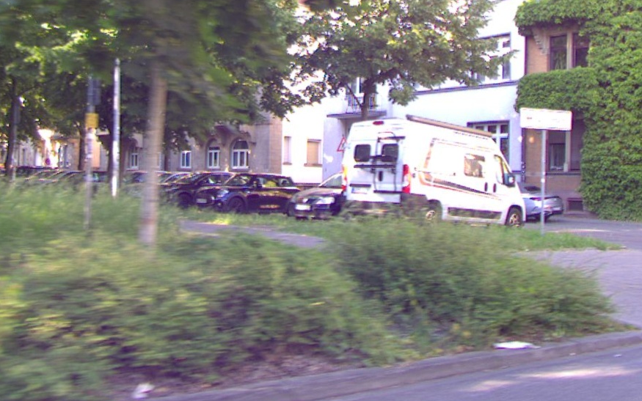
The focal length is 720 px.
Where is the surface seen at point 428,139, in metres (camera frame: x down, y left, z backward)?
(-1.33, -2.38, -16.55)

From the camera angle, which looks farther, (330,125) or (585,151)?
(330,125)

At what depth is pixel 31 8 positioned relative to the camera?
5.87 meters

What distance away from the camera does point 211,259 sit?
17.8 feet

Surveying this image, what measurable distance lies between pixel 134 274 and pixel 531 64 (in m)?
28.5

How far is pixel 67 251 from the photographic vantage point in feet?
17.1

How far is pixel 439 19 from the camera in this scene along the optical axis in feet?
70.0

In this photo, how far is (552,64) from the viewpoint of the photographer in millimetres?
31078

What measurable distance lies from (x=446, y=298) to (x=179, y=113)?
9.81 feet

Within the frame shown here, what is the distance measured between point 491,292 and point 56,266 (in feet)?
12.4

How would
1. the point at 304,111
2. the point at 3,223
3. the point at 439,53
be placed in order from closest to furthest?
the point at 3,223
the point at 439,53
the point at 304,111

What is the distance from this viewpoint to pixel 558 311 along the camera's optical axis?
6.95 m

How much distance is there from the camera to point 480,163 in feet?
59.6

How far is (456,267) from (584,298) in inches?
48.7

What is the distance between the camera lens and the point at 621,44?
2765cm

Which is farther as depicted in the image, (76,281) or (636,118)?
(636,118)

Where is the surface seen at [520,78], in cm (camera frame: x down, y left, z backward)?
(-478, -806, -3005)

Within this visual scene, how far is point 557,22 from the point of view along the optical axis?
29662 millimetres

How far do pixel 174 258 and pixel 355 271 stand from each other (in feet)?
8.90

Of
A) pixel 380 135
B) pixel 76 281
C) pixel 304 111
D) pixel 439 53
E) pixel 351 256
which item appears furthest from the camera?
pixel 304 111

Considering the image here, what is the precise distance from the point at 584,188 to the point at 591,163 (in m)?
1.02

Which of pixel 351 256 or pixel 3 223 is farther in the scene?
pixel 3 223

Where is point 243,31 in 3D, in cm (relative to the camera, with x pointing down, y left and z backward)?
(-130, 63, -568)
